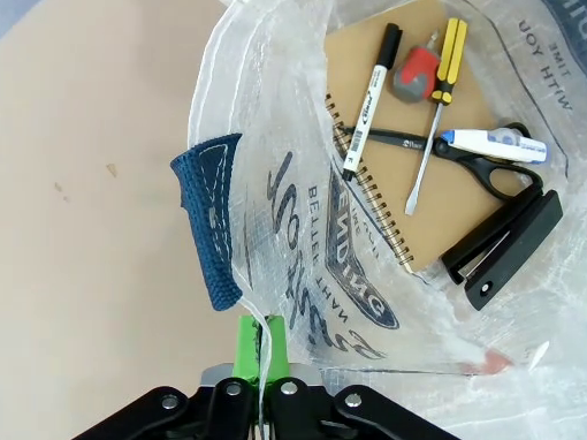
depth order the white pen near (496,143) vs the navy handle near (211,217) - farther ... The white pen
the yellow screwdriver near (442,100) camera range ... 177 mm
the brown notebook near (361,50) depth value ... 172 mm
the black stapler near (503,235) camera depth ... 191 mm
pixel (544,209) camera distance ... 186 mm
